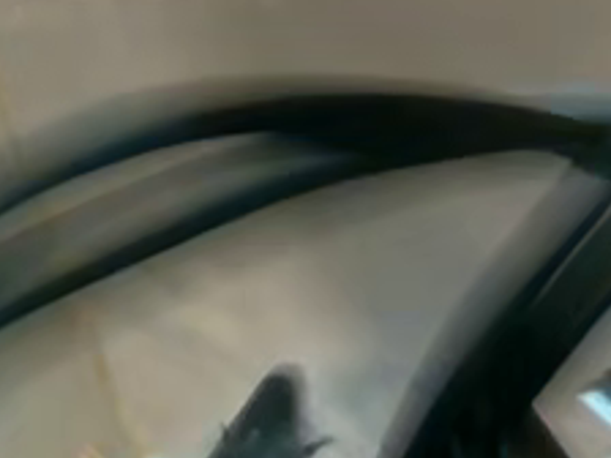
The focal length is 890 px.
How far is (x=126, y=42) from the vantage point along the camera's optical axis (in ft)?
1.647

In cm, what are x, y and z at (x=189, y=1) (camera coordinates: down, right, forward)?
(-10.7, -5.4, 41.2)

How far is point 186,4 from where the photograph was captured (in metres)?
0.416

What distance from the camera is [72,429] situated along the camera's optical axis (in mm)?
930

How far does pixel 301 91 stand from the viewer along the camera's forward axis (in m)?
0.359

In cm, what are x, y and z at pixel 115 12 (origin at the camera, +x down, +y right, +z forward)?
(-12.2, -10.5, 49.4)

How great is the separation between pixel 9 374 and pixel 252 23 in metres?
0.619

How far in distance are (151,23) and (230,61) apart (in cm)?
8.0

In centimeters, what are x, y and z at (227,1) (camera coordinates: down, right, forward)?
(-9.9, -3.3, 38.1)

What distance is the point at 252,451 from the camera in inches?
3.08

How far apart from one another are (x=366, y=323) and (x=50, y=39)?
0.346m

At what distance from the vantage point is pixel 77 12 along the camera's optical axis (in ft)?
1.791

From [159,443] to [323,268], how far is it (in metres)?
0.503

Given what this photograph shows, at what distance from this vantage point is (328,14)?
0.320m

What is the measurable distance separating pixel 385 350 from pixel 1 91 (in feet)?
1.786

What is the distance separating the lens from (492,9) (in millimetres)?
249

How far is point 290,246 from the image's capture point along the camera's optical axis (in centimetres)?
43.4
